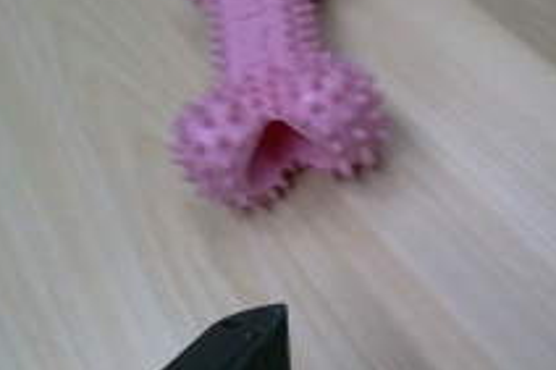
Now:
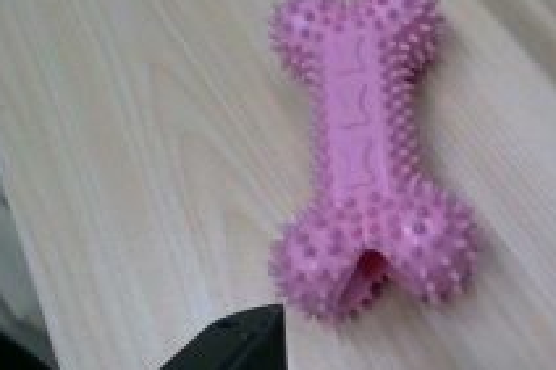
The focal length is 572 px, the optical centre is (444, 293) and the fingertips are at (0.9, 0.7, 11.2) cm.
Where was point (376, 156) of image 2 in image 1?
[273, 38]
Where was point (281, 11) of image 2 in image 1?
out of view
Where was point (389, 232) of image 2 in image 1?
[288, 96]
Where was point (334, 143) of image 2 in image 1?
[231, 33]
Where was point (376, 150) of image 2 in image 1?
[273, 34]
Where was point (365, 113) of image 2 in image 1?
[261, 5]
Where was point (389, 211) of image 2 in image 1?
[287, 77]
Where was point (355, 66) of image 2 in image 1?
out of view
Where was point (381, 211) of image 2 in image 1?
[279, 80]
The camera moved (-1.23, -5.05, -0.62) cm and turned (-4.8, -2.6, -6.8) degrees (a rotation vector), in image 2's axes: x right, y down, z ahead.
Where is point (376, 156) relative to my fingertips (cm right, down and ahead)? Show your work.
Match in image 1: (273, 38)
Lens distortion: small
With the camera's turn undone = (273, 38) rotated by (4.8, 2.6, 6.8) degrees = (329, -36)
Shift in y = -36 − 156 = -192 px
Pixels from centre = -36 − 293 = -329 px
Depth = (focal length × move down − pixels from centre × move ahead) ÷ shift = (572 × (-5.05) − (-329) × (-0.62)) ÷ (-192) = (-2888.6 − 203.98) ÷ (-192) = -3092.58 ÷ (-192) = 16.1 cm
Right of the camera = (x − centre x) × depth ÷ focal length = (376 − 444) × 16.1 ÷ 572 = -1.9 cm
Down from the camera = (y − centre y) × depth ÷ focal length = (156 − 293) × 16.1 ÷ 572 = -3.9 cm
From the fingertips = (right, down, depth) − fingertips = (-1.9, -3.9, 16.1) − (0.9, 0.7, 11.2) = (-2.8, -4.6, 4.9) cm
If I closed now, would that point be between the fingertips? no
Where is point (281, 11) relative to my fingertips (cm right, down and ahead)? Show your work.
Match in image 1: out of view, so can't triangulate
Estimated depth ≈ 18.6 cm
Right of the camera = (x − centre x) × depth ÷ focal length = (281 − 444) × 18.6 ÷ 572 = -5.3 cm
Down from the camera = (y − centre y) × depth ÷ focal length = (11 − 293) × 18.6 ÷ 572 = -9.2 cm
From the fingertips = (right, down, depth) − fingertips = (-5.3, -9.2, 18.6) − (0.9, 0.7, 11.2) = (-6.2, -9.9, 7.4) cm
If I closed now, would that point be between the fingertips? no
